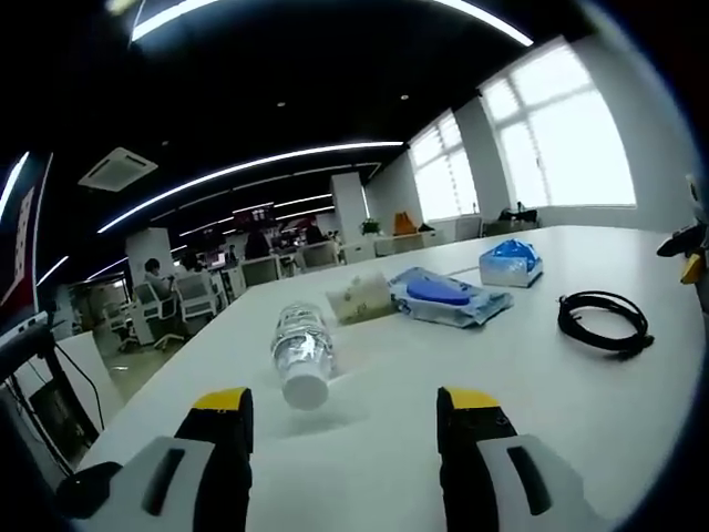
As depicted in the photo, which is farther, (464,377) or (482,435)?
(464,377)

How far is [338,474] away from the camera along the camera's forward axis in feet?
0.330

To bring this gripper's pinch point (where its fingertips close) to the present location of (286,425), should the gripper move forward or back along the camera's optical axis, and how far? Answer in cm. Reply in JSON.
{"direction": "forward", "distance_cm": 2.6}

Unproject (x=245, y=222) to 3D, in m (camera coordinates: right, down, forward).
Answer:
(-2.035, -1.140, 4.103)

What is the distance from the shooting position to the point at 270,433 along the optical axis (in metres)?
0.141

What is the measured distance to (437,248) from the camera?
100.8 centimetres

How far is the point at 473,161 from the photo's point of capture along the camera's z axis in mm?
3132

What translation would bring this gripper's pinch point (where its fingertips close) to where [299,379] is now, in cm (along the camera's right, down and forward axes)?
(-3.2, 1.6, 2.3)

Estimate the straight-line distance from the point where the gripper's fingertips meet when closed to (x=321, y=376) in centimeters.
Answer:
3.7

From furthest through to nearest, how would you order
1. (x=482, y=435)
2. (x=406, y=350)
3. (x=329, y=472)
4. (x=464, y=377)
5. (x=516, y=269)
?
(x=516, y=269) > (x=406, y=350) > (x=464, y=377) > (x=329, y=472) > (x=482, y=435)

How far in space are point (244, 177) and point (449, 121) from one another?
14.842 feet

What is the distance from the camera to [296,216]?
5558 millimetres

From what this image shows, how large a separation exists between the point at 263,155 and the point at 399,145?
312.4 centimetres

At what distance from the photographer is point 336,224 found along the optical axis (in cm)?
574.4

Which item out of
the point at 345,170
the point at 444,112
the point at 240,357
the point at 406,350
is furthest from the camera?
the point at 345,170

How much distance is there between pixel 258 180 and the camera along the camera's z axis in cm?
496.1

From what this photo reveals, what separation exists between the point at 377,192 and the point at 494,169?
12.327 feet

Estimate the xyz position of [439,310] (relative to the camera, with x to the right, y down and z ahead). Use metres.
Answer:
(0.109, 0.036, 0.276)

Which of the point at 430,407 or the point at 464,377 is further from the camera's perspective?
the point at 464,377

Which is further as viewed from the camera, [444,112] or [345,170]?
[345,170]

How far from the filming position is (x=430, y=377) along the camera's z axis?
17.8 centimetres

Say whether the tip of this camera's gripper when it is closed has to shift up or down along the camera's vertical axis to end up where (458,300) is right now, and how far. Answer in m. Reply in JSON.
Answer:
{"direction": "up", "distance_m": 0.024}

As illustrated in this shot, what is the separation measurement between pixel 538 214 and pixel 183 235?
6987 millimetres

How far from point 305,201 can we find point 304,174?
69.5 cm

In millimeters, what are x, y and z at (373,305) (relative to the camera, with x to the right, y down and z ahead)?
(33, 35, 345)

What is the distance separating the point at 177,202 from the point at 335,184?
403.3 centimetres

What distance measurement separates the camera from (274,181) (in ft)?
17.407
